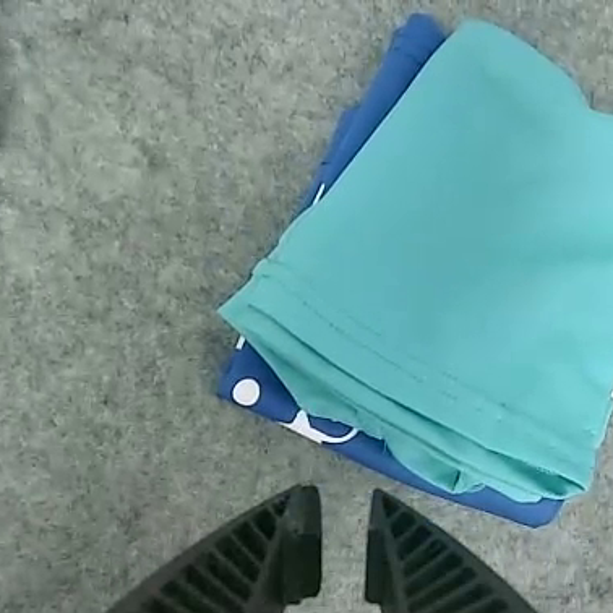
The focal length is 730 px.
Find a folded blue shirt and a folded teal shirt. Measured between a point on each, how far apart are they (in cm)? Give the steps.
Folded blue shirt: pixel (271, 388), depth ≈ 27.4 cm
Folded teal shirt: pixel (485, 310), depth ≈ 27.5 cm
Difference across the image ≈ 8.5 cm
Depth difference = 27.5 - 27.4 = 0.1 cm
Straight-line distance = sqrt(difference across the image^2 + depth difference^2) = sqrt(8.5^2 + 0.1^2) = 8.5 cm
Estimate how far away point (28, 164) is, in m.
0.26
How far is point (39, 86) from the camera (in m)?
0.26
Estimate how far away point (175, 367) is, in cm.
28.0
